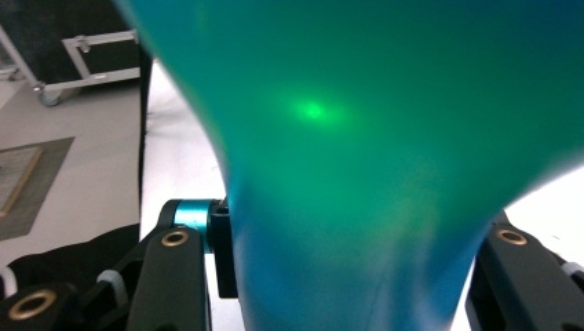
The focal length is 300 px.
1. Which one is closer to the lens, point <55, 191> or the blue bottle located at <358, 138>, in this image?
The blue bottle located at <358, 138>
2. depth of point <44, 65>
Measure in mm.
1513 millimeters
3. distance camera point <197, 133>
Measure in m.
0.305 meters
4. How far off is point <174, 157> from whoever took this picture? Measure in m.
0.276 meters
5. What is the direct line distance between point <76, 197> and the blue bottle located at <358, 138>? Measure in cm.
140.3 centimeters
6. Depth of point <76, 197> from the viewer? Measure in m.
1.158 meters
